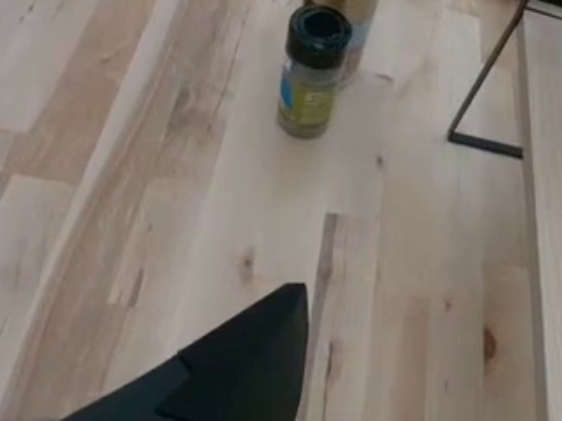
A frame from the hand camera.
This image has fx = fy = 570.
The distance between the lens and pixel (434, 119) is 50.1 centimetres.
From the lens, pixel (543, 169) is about 30.3 centimetres away.
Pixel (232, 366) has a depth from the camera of 7.4 centimetres.
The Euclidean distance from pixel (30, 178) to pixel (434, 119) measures 32.4 centimetres.
